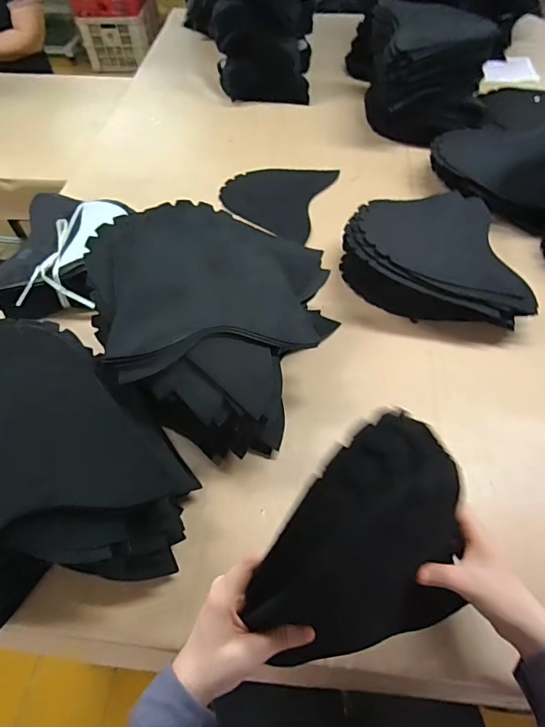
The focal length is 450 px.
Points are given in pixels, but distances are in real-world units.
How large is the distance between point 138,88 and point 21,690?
1464 millimetres

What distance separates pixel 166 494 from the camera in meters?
0.502

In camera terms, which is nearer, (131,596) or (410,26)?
(131,596)

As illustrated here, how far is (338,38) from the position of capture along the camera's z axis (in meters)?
1.137

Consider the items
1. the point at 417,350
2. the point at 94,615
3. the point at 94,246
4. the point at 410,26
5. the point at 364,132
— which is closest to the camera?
the point at 94,615

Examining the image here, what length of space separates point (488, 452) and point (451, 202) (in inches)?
17.12

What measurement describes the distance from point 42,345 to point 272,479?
0.307 metres

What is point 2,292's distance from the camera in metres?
0.692

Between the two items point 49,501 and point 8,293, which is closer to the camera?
point 49,501

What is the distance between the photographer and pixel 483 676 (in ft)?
1.455

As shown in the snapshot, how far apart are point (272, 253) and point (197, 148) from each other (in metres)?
0.512

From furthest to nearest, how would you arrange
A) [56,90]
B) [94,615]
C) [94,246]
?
[56,90], [94,246], [94,615]

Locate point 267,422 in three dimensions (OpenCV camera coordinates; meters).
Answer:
(-0.007, 0.071, 0.547)

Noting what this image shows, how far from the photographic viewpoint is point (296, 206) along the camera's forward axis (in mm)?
882

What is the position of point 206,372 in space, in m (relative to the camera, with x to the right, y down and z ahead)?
(-0.078, 0.011, 0.532)

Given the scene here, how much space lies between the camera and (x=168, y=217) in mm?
578

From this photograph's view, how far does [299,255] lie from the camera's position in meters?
0.639

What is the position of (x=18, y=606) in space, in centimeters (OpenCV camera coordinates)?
(-27.7, 26.6, 49.3)

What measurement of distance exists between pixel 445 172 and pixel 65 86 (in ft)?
3.466

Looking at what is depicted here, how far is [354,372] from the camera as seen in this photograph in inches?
26.22

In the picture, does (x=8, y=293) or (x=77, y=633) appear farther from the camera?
(x=8, y=293)

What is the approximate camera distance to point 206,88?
3.679 ft

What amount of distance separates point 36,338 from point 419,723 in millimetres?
649
